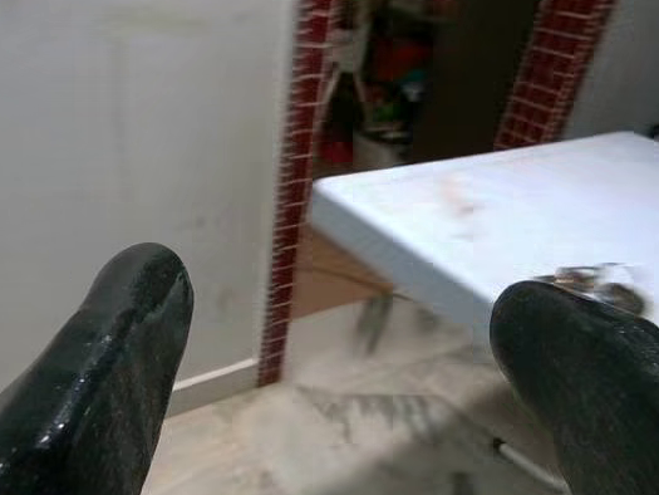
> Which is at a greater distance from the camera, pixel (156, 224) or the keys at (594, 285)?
Pixel (156, 224) lies farther out.
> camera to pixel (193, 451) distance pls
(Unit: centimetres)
About 103.2cm from the camera.
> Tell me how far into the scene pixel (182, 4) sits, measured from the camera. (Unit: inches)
About 30.7in.
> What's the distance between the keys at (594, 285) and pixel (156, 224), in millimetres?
Around 703mm, point to point.
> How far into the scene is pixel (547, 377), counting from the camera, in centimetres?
8.8cm.
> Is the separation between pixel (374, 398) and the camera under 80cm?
no
